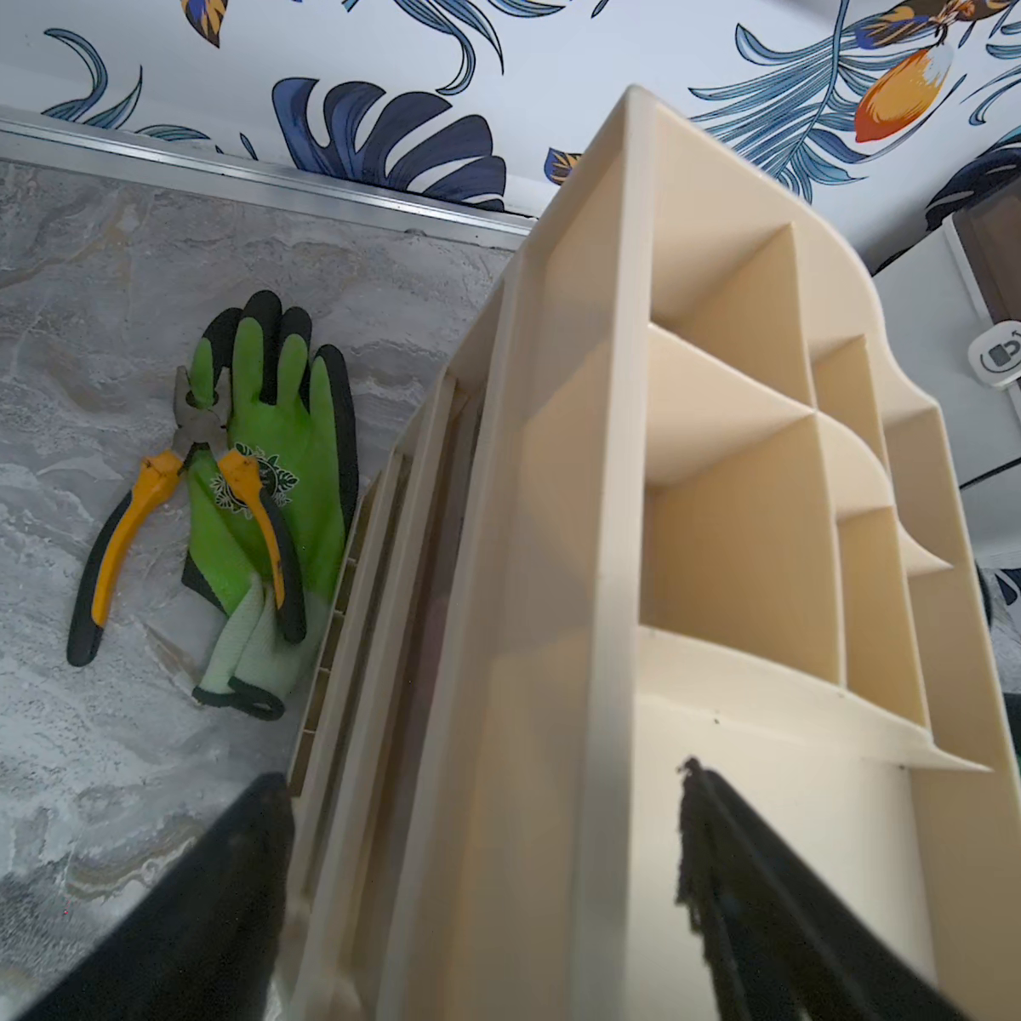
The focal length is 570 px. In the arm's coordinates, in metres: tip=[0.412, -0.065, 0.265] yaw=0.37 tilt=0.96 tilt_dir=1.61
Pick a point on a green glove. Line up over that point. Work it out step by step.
Green glove: pixel (291, 427)
Where the gripper would land: (492, 805)
Gap right in the picture ~ -0.028 m
Gap up in the picture ~ 0.178 m
Picture right, in the arm's axes = (cos(yaw), sin(yaw)) = (cos(0.37), sin(0.37)) = (0.932, 0.362)
Picture up, in the arm's axes = (-sin(yaw), cos(yaw)) = (-0.362, 0.932)
Move = gap right * picture right + gap up * picture up = -0.028 * (0.932, 0.362) + 0.178 * (-0.362, 0.932) = (-0.091, 0.156) m
New position = tip + move = (0.412, -0.065) + (-0.091, 0.156) = (0.321, 0.091) m
Length of the move = sqrt((-0.091)**2 + 0.156**2) = 0.181 m
Lined up already (within 0.02 m)? 0.181 >= 0.02, so no
